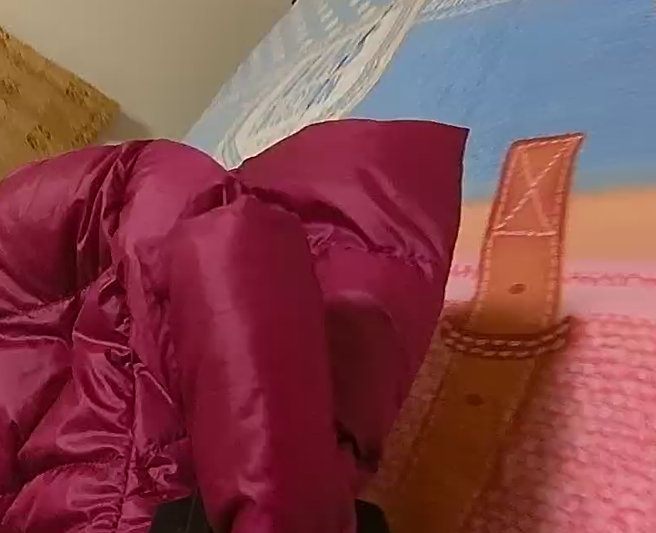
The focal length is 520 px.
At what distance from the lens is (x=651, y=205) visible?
6.90 inches

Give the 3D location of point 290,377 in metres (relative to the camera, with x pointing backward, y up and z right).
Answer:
(-0.077, -0.017, -0.006)

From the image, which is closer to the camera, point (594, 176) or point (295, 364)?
point (295, 364)

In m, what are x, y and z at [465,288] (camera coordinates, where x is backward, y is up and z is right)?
(-0.217, -0.008, 0.060)

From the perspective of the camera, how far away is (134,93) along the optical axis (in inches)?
63.69

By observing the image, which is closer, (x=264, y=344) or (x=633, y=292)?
(x=264, y=344)

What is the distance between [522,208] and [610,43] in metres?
0.137

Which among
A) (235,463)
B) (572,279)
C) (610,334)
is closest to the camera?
(235,463)

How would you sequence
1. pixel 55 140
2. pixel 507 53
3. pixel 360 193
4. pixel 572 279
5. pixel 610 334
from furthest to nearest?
1. pixel 55 140
2. pixel 507 53
3. pixel 572 279
4. pixel 610 334
5. pixel 360 193

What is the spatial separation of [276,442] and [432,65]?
1.192 feet

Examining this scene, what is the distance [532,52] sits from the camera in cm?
29.8

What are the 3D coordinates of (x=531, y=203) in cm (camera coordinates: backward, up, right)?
(-22.1, 3.0, 9.3)

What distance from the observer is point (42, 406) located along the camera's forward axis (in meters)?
0.131

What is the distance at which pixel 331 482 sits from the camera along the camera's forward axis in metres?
0.075

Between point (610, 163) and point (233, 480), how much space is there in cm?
20.7

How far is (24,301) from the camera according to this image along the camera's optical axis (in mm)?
149

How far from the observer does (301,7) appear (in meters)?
0.946

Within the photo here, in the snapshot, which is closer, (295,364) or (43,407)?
(295,364)

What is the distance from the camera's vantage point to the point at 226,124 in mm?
705

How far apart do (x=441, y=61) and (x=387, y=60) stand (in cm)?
8.1

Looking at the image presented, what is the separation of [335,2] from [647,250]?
0.745 m

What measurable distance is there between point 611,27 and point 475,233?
0.176 m

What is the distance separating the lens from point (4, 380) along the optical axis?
0.137m
